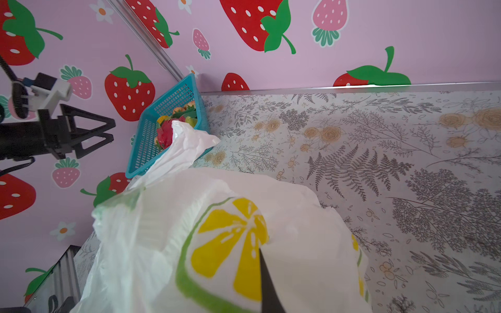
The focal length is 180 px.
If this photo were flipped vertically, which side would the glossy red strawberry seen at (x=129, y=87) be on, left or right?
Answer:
left
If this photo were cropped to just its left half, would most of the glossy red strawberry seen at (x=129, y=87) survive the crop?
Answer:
yes
